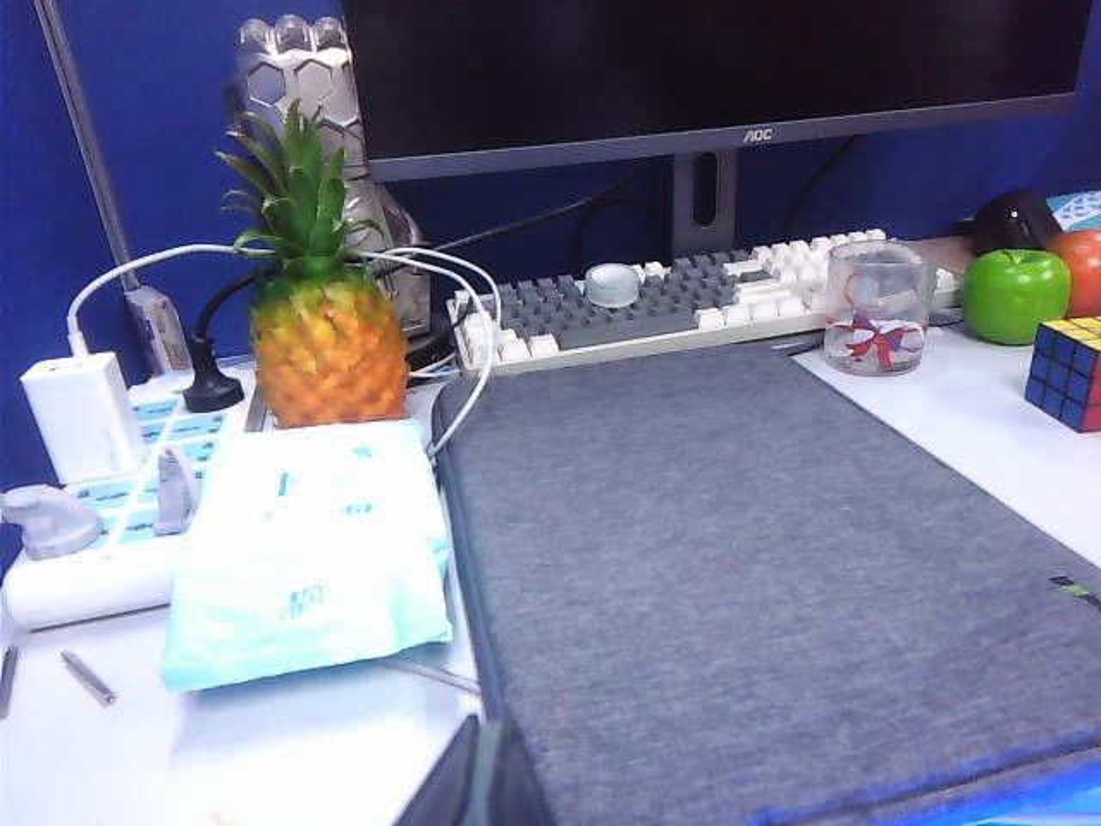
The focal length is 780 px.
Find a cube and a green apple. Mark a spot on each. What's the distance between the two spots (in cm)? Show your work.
Cube: at (1064, 370), depth: about 51.3 cm
Green apple: at (1015, 288), depth: about 62.7 cm
Offset in the image plane: about 8.0 cm
Depth offset = 62.7 - 51.3 = 11.4 cm
Straight-line distance = sqrt(offset in the image plane^2 + depth offset^2) = sqrt(8.0^2 + 11.4^2) = 13.9 cm
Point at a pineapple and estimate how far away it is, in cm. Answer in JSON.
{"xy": [322, 326], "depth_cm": 49.9}
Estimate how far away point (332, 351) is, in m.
0.502
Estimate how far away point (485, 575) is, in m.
0.364
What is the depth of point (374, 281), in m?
0.531
